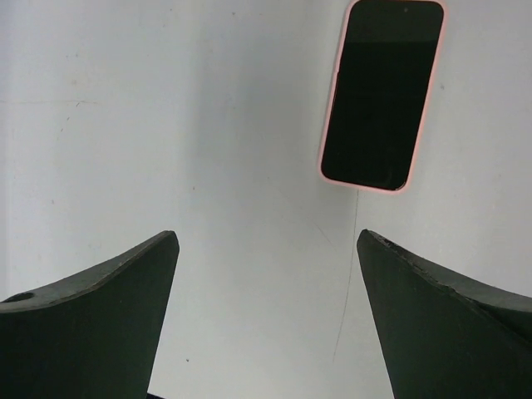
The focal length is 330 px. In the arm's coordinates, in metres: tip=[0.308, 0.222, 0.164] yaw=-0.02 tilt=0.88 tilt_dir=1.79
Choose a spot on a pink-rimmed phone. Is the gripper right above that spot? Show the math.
Pink-rimmed phone: pixel (391, 39)
Spot straight below the gripper: (313, 206)
Offset right in the image ≈ 0.064 m
Offset up in the image ≈ 0.134 m
Image right, in the arm's axes = (cos(yaw), sin(yaw)) = (cos(-0.02), sin(-0.02)) = (1.000, -0.020)
Image up, in the arm's axes = (-sin(yaw), cos(yaw)) = (0.020, 1.000)
Move = offset right · image right + offset up · image up = 0.064 · (1.000, -0.020) + 0.134 · (0.020, 1.000) = (0.067, 0.133) m
Target = tip + move = (0.308, 0.222) + (0.067, 0.133) = (0.375, 0.355) m
Distance to move = √(0.067² + 0.133²) = 0.149 m
Lined up (within 0.02 m)? 0.149 ≥ 0.02, so no
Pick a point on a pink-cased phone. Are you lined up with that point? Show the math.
Pink-cased phone: pixel (344, 184)
Spot straight below the gripper: (313, 206)
Offset right in the image ≈ 0.027 m
Offset up in the image ≈ 0.019 m
Image right, in the arm's axes = (cos(yaw), sin(yaw)) = (cos(-0.02), sin(-0.02)) = (1.000, -0.020)
Image up, in the arm's axes = (-sin(yaw), cos(yaw)) = (0.020, 1.000)
Move = offset right · image right + offset up · image up = 0.027 · (1.000, -0.020) + 0.019 · (0.020, 1.000) = (0.027, 0.018) m
Target = tip + move = (0.308, 0.222) + (0.027, 0.018) = (0.335, 0.240) m
Distance to move = √(0.027² + 0.018²) = 0.032 m
Lined up (within 0.02 m)? 0.032 ≥ 0.02, so no
